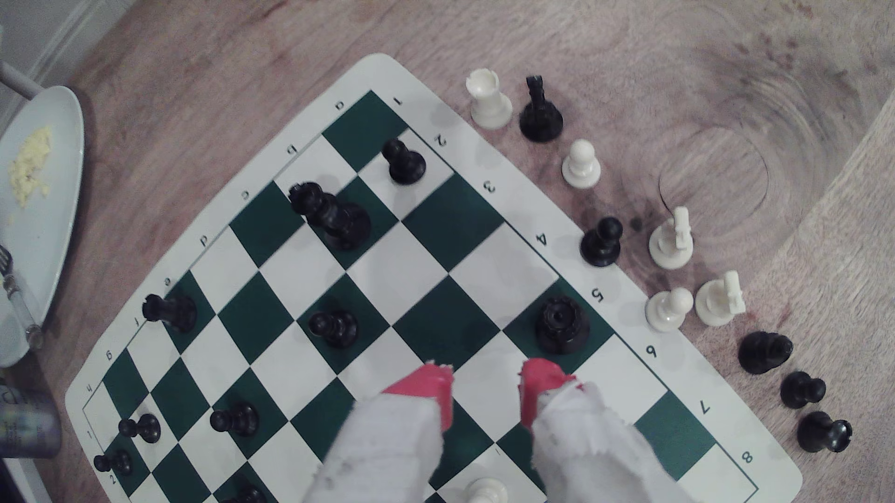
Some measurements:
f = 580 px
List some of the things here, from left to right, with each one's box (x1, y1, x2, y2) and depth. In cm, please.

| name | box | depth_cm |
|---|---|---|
| white plate | [0, 86, 84, 367] | 33.9 |
| green and white chessboard | [66, 54, 802, 503] | 28.4 |
| black chess piece | [93, 449, 133, 476] | 27.9 |
| black chess piece | [118, 414, 161, 443] | 27.9 |
| black chess piece | [142, 294, 197, 333] | 28.5 |
| black chess piece | [210, 402, 259, 437] | 26.7 |
| black chess piece | [289, 182, 371, 251] | 27.6 |
| black chess piece | [309, 310, 358, 349] | 26.6 |
| black chess piece | [381, 138, 426, 185] | 28.0 |
| white chess piece | [466, 68, 512, 129] | 27.6 |
| black chess piece | [535, 296, 590, 354] | 24.0 |
| white chess piece | [562, 139, 601, 189] | 26.4 |
| black chess piece | [579, 217, 623, 267] | 25.1 |
| white chess piece | [646, 287, 694, 332] | 24.1 |
| white chess piece | [648, 206, 694, 270] | 24.0 |
| white chess piece | [695, 270, 746, 326] | 23.0 |
| black chess piece | [738, 331, 793, 375] | 22.0 |
| black chess piece | [780, 371, 826, 409] | 22.2 |
| black chess piece | [797, 411, 853, 453] | 21.0 |

